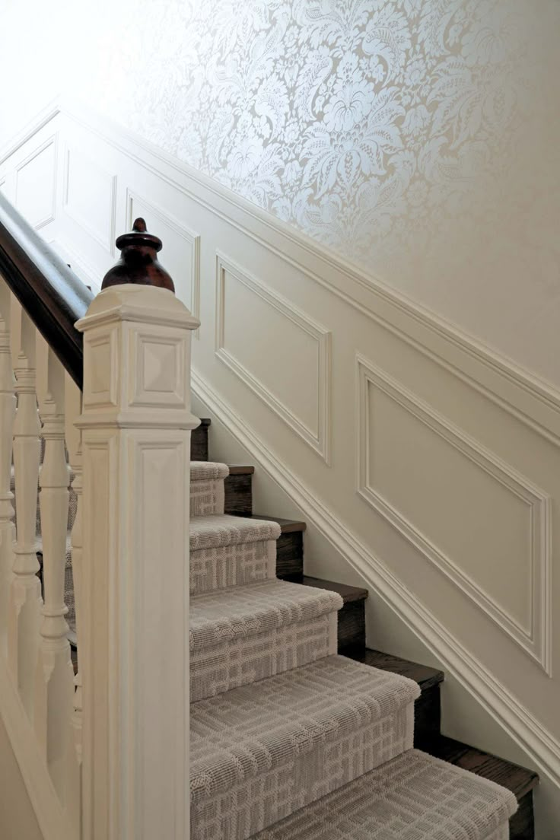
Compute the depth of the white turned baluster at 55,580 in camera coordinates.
Close to 5.5 ft.
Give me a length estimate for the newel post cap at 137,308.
0.6 ft.
